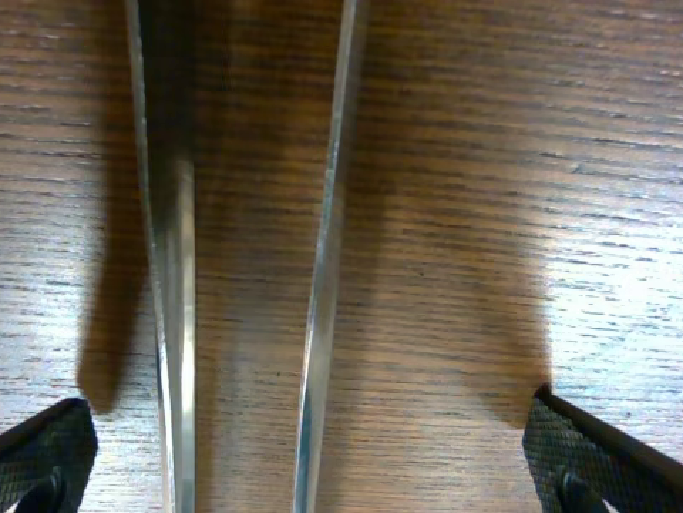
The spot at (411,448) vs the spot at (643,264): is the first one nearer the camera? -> no
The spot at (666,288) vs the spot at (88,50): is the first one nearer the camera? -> no
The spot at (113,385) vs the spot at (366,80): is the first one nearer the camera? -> no
